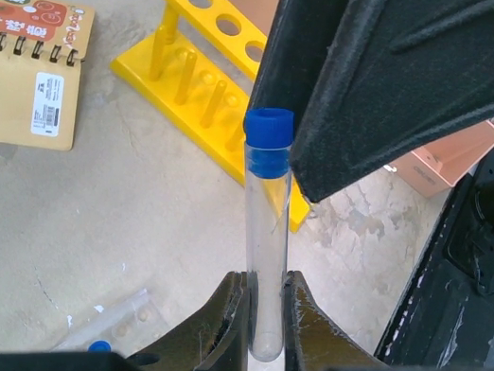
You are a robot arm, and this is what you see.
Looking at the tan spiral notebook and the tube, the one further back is the tan spiral notebook.
